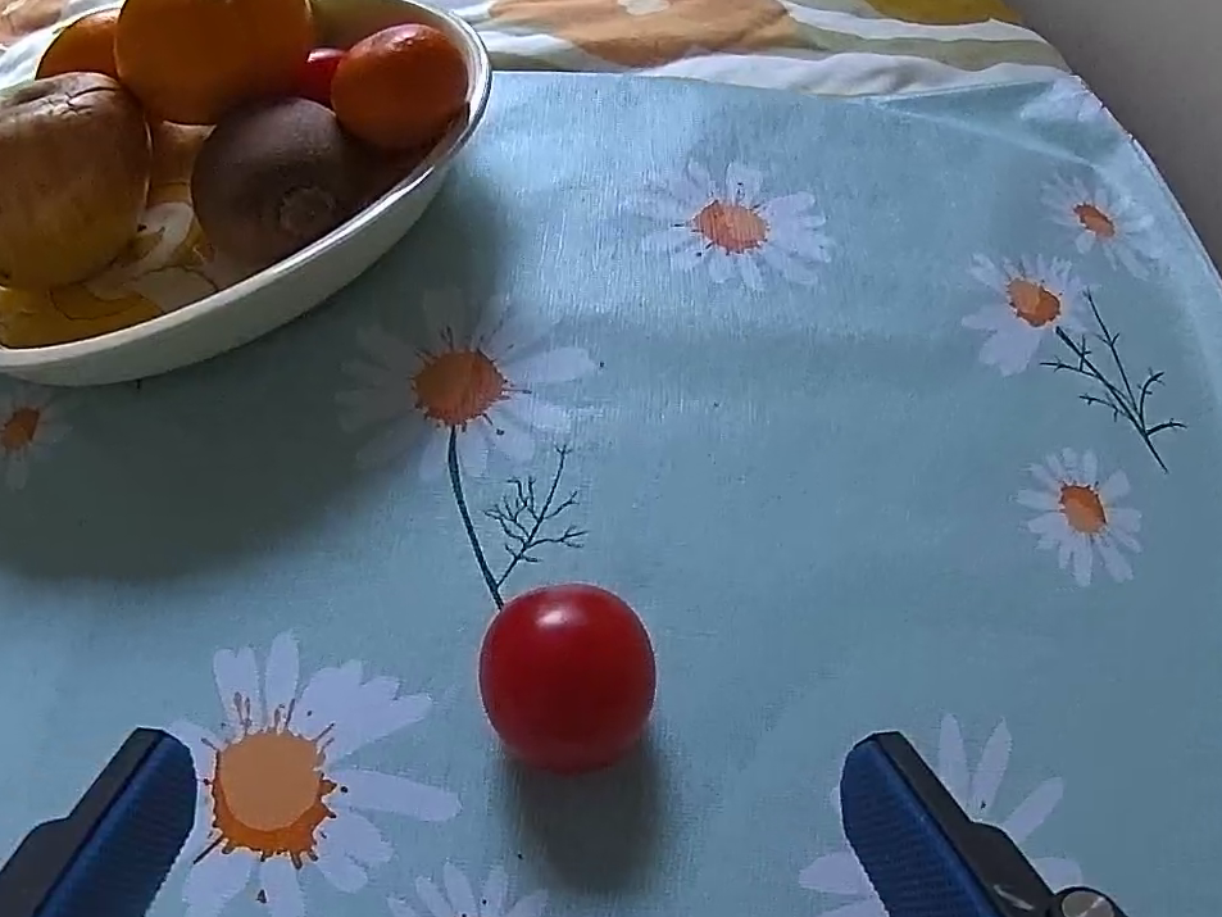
| the blue cloth located at <770, 328> or the red tomato located at <563, 653> in front | the red tomato |
| the red tomato located at <563, 653> aperture needed | 0.030 meters |
